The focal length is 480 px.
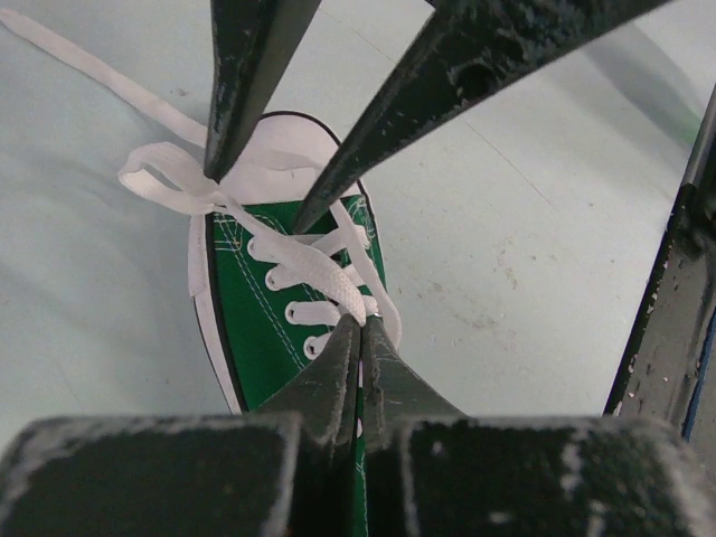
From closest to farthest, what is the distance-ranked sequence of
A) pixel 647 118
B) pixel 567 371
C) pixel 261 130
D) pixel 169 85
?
1. pixel 261 130
2. pixel 169 85
3. pixel 567 371
4. pixel 647 118

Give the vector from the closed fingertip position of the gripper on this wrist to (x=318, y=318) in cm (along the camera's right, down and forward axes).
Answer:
(-1.7, 0.2, 4.3)

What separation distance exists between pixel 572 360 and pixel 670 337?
101 millimetres

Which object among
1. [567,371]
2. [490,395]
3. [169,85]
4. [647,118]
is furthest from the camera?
[647,118]

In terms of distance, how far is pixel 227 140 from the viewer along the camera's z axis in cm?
13.3

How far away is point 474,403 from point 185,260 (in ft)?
0.578

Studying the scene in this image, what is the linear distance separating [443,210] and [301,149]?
0.114 meters

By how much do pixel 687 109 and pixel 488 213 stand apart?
0.289 metres

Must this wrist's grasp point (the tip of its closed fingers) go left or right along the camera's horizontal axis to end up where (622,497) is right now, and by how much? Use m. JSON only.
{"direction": "right", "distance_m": 0.016}

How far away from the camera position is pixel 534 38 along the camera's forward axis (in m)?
0.079

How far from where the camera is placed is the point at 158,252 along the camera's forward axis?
0.233 meters

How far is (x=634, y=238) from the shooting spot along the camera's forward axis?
368 mm

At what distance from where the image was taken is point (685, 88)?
46.0 centimetres

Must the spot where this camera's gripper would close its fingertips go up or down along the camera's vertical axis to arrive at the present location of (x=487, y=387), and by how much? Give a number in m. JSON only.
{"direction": "down", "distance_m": 0.052}

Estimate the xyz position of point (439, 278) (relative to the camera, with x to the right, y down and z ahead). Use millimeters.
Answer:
(49, 6, 290)

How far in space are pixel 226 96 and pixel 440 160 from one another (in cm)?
21.8

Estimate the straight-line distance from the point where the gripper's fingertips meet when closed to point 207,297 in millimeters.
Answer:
93

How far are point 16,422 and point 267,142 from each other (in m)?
0.157

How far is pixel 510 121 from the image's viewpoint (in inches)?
13.87

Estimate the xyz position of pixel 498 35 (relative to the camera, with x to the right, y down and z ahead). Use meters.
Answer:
(0.024, -0.040, 0.082)

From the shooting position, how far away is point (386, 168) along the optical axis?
29.8cm

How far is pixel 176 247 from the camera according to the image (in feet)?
0.777

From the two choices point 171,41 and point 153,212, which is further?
point 171,41

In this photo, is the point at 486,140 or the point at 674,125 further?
the point at 674,125

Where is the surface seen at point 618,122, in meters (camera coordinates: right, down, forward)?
(0.222, -0.124, 0.403)

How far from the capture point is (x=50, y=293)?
21.2cm

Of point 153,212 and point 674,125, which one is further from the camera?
point 674,125
